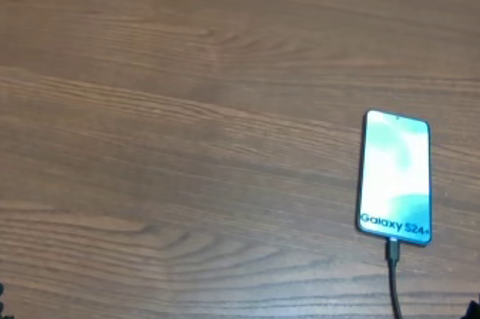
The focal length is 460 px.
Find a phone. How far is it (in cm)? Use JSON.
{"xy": [396, 195], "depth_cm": 48.5}
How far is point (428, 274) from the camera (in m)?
0.450
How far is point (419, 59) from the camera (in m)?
0.611
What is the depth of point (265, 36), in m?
0.612
